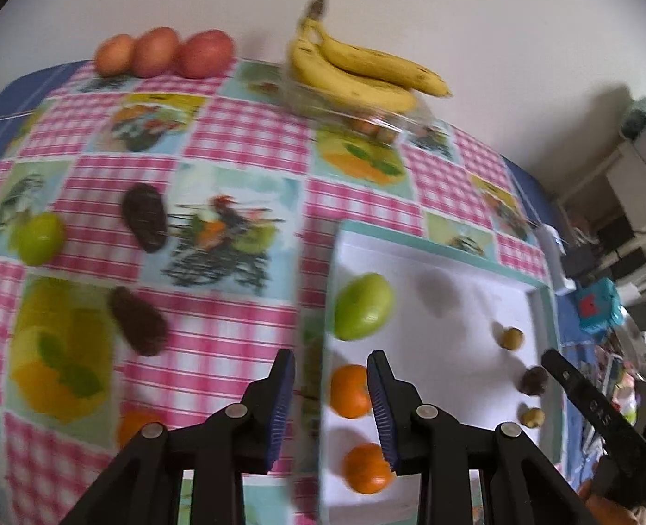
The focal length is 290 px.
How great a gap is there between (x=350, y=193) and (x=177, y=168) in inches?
6.34

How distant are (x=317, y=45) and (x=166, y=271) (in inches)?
10.82

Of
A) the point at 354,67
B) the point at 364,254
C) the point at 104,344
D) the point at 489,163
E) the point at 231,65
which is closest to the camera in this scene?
the point at 104,344

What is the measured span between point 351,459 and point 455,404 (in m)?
0.112

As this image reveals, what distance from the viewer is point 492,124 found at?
421 millimetres

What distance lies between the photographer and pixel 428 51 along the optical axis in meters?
0.324

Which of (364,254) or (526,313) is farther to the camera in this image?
(526,313)

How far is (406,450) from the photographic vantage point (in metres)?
0.059

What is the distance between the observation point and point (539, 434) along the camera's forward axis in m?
0.213

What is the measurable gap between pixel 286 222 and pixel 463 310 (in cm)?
18.5

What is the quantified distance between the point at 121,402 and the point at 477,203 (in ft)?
1.398

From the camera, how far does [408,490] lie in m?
0.158

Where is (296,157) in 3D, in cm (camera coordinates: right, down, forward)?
(-2.6, -10.2, 26.2)

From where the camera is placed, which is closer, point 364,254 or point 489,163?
point 364,254

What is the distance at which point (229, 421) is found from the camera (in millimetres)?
63

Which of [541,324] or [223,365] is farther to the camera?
[541,324]

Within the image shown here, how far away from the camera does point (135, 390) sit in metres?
0.142

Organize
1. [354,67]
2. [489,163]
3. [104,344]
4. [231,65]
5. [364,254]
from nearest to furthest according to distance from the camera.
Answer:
[104,344] < [364,254] < [354,67] < [231,65] < [489,163]

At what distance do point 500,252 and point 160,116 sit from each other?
0.423 m

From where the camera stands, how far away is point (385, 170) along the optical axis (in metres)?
0.297

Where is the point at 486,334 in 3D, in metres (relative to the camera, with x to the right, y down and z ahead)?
(0.165, 0.070, 0.246)

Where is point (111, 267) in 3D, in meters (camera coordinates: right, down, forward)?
(-0.159, 0.001, 0.170)

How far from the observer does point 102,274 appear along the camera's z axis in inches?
6.51
